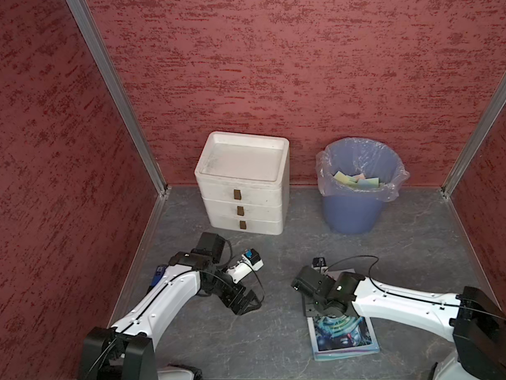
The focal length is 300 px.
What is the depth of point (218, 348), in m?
0.834
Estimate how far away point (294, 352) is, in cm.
83.1
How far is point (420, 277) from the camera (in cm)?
98.6
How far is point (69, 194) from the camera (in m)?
0.758
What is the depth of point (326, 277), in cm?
66.0
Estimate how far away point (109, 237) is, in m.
0.925
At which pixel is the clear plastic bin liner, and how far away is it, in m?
(352, 166), 1.063 m
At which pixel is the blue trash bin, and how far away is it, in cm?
(352, 211), 98.3 cm
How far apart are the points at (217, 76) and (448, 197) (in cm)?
102.4
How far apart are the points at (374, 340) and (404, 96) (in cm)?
75.2
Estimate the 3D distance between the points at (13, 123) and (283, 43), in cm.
65.4
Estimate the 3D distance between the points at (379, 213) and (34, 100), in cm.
97.8
